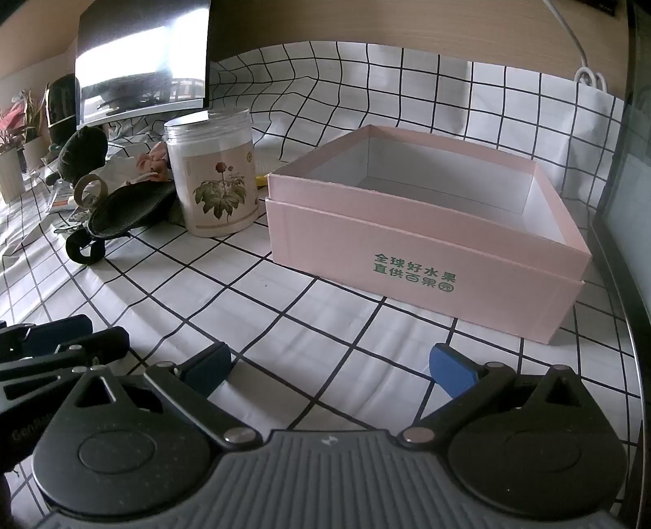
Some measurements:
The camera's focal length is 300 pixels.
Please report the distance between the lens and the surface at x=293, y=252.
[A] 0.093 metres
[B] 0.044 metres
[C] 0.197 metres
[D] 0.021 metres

[C]

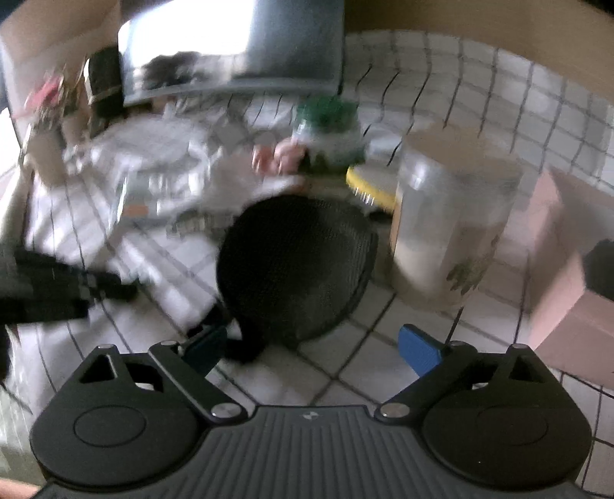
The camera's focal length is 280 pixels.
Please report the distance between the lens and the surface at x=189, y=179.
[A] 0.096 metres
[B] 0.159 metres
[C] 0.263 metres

[C]

